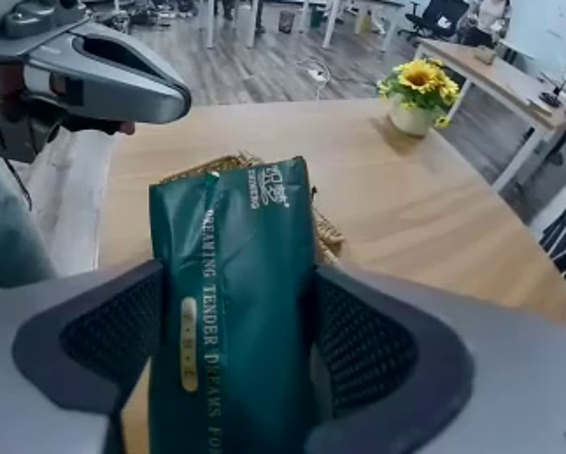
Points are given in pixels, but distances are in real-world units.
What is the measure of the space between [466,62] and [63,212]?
97.12 inches

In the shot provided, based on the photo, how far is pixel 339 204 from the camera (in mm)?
462

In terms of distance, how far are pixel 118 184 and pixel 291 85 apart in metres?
2.244

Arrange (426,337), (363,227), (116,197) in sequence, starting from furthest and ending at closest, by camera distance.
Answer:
1. (363,227)
2. (116,197)
3. (426,337)

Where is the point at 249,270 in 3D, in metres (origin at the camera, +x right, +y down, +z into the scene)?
(-0.012, 0.017, 0.102)

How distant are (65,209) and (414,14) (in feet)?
20.695

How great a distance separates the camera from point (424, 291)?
78mm

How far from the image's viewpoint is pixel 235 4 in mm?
2867

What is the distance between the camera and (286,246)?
4.14 inches

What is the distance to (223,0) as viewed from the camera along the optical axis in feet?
9.310

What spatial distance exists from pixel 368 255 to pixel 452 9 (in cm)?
555.1

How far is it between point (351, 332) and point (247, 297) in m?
0.037

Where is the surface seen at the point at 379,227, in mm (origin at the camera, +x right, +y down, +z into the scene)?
(161, 5, 453)

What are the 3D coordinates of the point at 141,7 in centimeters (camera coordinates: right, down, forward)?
(-213.3, -320.0, 269.6)

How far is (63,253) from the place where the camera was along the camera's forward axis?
1.003 m

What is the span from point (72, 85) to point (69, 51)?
2.6cm

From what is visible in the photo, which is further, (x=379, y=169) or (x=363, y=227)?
(x=379, y=169)

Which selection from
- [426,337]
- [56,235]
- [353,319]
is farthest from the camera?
[56,235]

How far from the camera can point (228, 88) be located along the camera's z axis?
1.995 meters

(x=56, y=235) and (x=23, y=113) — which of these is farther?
(x=56, y=235)

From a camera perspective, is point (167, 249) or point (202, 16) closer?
point (167, 249)

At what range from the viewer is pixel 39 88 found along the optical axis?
0.103 m

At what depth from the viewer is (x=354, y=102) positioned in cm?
68.1
